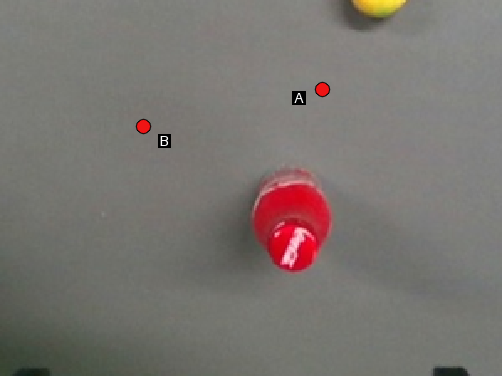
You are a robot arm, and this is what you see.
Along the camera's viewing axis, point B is 528mm out.
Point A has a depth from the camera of 519mm.
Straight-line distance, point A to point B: 149mm.
